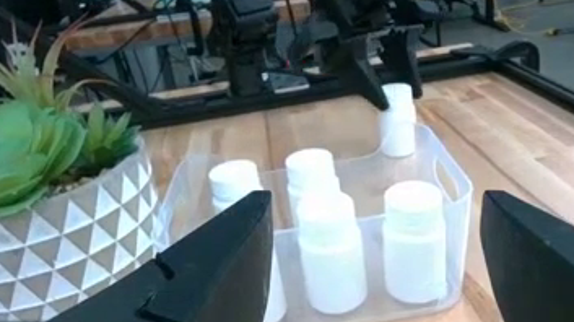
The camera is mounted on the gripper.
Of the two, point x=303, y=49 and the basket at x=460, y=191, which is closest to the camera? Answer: The basket at x=460, y=191.
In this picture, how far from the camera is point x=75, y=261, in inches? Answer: 11.9 inches.
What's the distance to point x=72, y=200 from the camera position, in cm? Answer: 29.3 centimetres.
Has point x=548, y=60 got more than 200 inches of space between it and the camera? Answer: No.
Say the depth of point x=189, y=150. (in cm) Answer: 67.5 centimetres.
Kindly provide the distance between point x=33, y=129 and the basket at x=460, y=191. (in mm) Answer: 255 millimetres.
